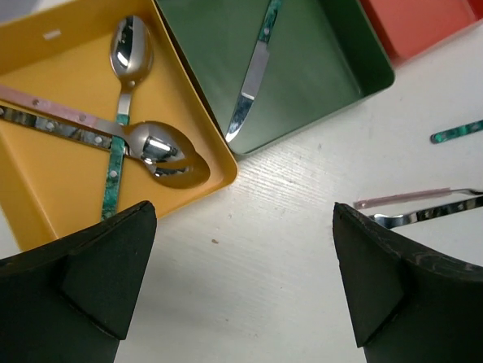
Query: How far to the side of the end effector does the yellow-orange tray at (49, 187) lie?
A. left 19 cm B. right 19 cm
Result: A
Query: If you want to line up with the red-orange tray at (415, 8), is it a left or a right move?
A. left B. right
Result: B
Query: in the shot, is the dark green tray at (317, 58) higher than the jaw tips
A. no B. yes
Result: B
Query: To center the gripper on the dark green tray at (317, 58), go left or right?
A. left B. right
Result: B
